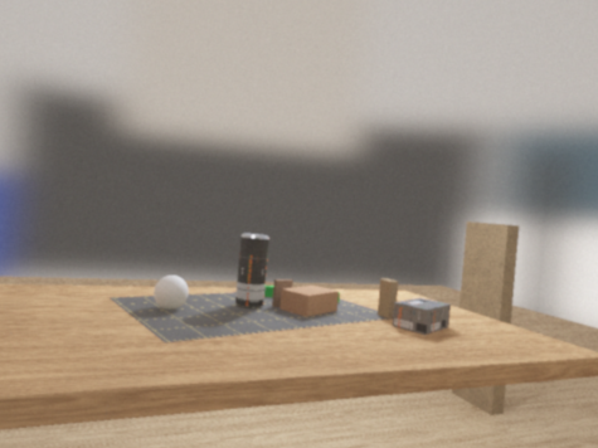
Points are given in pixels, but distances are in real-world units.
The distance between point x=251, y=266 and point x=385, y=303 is 26.4cm.
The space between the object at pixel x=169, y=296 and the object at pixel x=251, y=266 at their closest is 9.5cm.
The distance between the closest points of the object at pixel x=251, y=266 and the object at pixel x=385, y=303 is 21.9cm.
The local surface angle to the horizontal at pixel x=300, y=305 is 90°.
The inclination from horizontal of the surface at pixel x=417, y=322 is 90°.
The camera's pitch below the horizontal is 2°.
